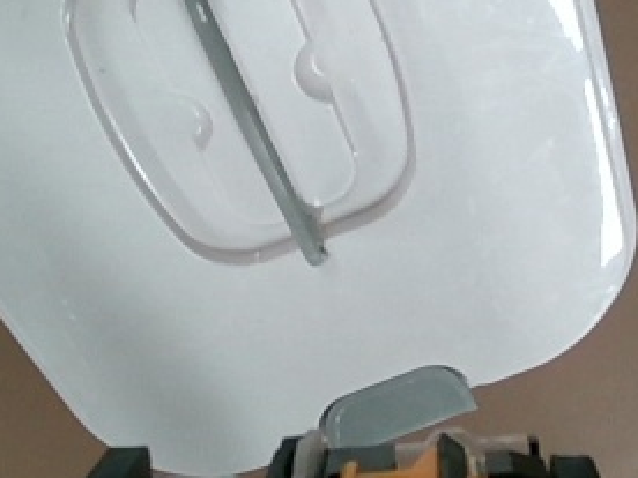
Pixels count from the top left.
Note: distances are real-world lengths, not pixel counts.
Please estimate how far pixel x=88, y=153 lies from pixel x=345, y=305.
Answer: 110 millimetres
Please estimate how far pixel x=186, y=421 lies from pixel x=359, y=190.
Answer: 121 millimetres
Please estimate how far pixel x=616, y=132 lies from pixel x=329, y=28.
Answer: 116 millimetres
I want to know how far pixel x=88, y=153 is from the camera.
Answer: 307 millimetres
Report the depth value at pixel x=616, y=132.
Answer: 324 millimetres
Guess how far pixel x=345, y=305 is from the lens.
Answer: 347 millimetres
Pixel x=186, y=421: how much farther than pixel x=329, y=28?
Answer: 79 millimetres
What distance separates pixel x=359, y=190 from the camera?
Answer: 323 millimetres
